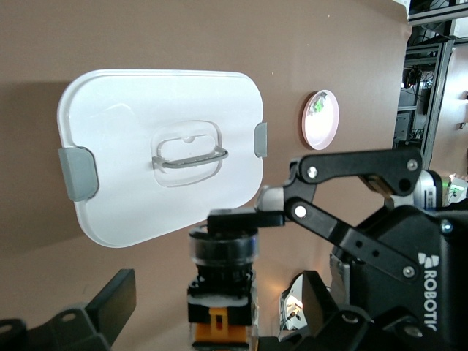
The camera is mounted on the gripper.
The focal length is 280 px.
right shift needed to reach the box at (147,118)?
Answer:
no
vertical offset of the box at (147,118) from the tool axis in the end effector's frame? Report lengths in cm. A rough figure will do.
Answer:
up by 12 cm
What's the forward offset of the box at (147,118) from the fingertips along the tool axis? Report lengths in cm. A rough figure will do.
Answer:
22 cm
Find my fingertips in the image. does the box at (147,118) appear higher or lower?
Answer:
higher
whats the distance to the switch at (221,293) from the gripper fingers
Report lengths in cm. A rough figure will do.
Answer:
1 cm
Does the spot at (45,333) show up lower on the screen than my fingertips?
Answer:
yes
